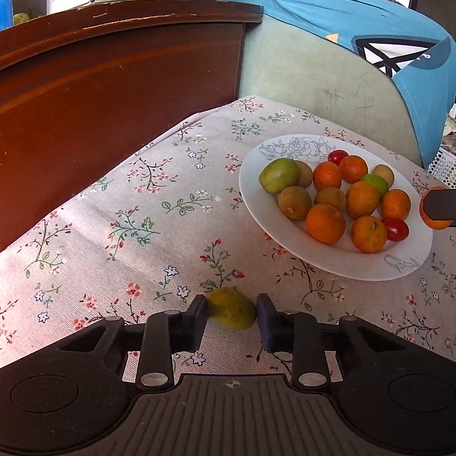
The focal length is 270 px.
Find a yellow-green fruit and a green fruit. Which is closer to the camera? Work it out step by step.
Yellow-green fruit: pixel (232, 310), depth ≈ 14.6 cm
Green fruit: pixel (280, 174), depth ≈ 21.7 cm
Comparison: 14.6 < 21.7
Closer: yellow-green fruit
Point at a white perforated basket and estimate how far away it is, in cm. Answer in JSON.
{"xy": [447, 167], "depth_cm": 90.8}
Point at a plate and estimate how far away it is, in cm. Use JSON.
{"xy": [399, 259], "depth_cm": 19.5}
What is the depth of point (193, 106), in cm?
32.9
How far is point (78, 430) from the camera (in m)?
0.04
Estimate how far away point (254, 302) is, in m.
0.18
